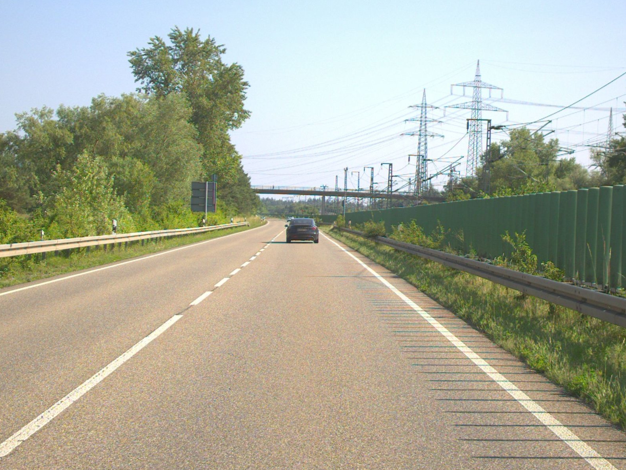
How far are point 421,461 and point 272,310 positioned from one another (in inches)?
516

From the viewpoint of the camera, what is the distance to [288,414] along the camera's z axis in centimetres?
1026

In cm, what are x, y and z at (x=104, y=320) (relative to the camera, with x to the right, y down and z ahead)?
(-292, 119, 1897)

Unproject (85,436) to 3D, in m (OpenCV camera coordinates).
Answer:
(-1.54, 1.35, 9.17)

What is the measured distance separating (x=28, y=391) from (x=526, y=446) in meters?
4.55

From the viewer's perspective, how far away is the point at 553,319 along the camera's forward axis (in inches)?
718

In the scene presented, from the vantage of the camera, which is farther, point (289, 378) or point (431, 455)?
point (289, 378)

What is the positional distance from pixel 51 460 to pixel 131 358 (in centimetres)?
585

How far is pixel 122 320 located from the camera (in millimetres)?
19253

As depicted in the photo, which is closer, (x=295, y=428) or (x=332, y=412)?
(x=295, y=428)

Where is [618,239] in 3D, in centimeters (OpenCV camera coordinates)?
(371, 5, 1639)

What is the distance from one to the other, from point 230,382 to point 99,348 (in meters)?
3.37

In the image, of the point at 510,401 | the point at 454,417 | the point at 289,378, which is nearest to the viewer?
the point at 454,417

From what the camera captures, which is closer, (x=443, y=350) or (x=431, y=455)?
(x=431, y=455)

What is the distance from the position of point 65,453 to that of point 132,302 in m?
14.7

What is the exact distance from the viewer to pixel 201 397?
11.2 m

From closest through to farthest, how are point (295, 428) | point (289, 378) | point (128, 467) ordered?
point (128, 467), point (295, 428), point (289, 378)

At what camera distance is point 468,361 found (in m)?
14.2

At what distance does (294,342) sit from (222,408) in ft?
18.7

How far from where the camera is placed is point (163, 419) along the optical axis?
32.7 feet

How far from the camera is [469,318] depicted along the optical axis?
20296 millimetres

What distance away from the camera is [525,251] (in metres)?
23.6

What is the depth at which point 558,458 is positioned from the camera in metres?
8.50
